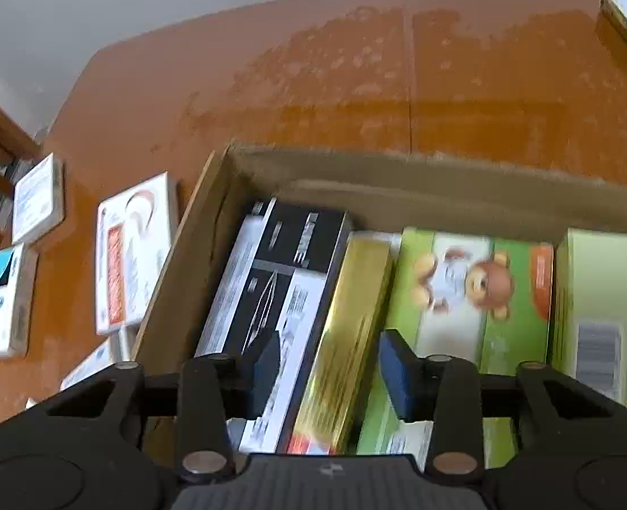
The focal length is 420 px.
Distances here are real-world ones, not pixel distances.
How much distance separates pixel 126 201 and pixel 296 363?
0.791 feet

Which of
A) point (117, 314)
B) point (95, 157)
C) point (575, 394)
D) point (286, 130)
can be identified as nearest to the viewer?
point (575, 394)

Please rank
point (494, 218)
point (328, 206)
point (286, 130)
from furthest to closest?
point (286, 130) → point (328, 206) → point (494, 218)

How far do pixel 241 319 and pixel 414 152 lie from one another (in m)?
0.19

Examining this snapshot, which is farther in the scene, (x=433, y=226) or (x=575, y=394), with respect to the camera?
(x=433, y=226)

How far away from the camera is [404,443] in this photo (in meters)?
0.20

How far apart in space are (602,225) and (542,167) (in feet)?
0.39

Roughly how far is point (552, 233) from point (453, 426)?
7.39 inches

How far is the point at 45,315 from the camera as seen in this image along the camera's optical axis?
36.3 cm

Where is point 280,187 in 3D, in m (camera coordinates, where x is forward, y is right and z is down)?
(0.264, -0.021, -0.042)

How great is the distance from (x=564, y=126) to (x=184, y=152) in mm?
352

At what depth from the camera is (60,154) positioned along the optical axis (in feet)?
1.54

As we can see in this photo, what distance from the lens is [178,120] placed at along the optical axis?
16.67 inches

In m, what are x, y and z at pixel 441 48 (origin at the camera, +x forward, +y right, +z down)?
(0.372, 0.126, -0.204)

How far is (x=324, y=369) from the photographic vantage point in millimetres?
200

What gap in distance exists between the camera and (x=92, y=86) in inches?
20.53

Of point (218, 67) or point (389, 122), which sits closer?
point (389, 122)

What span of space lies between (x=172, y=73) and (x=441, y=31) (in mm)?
318

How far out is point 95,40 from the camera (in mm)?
1229

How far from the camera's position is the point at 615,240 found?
0.580 feet

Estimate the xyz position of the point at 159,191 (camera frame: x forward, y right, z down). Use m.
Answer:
(0.354, -0.136, -0.055)

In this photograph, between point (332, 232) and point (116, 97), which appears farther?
point (116, 97)

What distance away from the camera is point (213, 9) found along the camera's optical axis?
1100 mm
